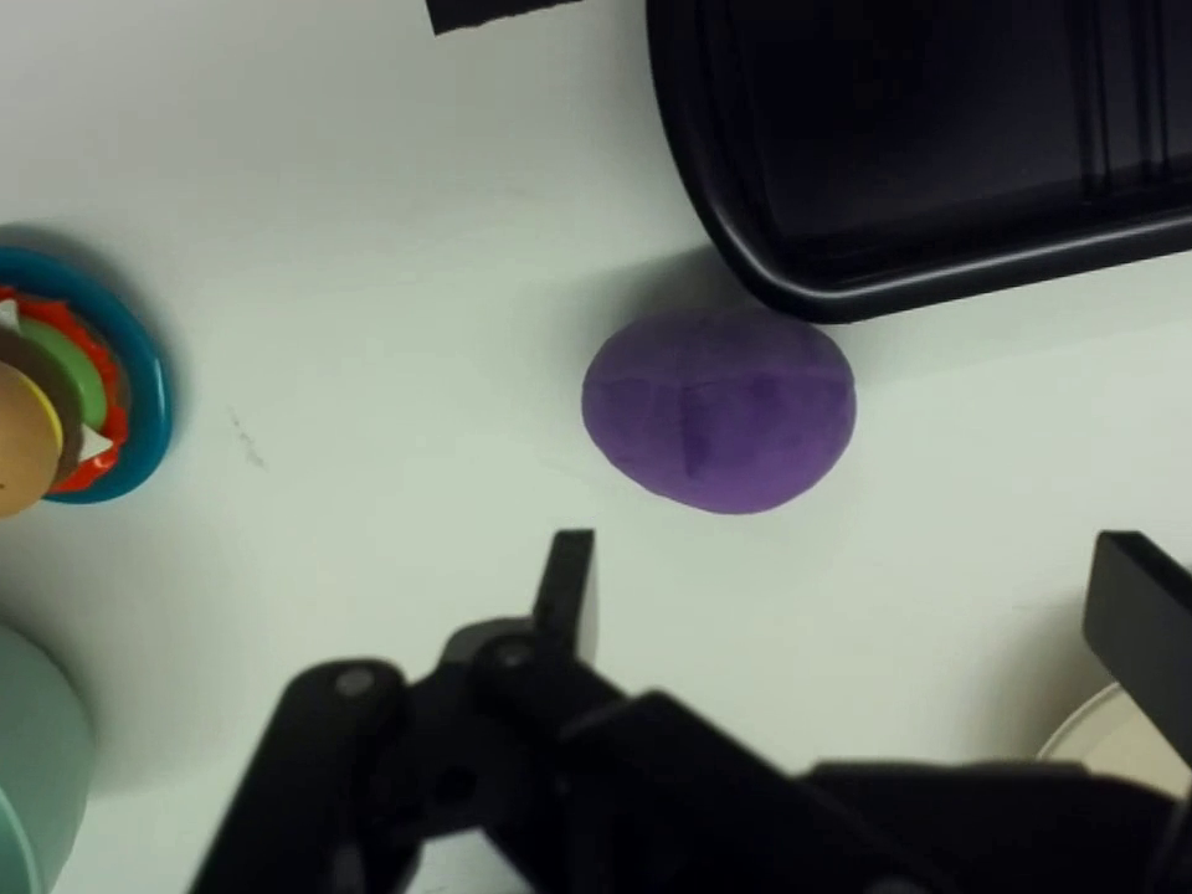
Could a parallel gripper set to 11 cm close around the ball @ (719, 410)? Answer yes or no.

yes

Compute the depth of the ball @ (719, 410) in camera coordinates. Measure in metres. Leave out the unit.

0.253

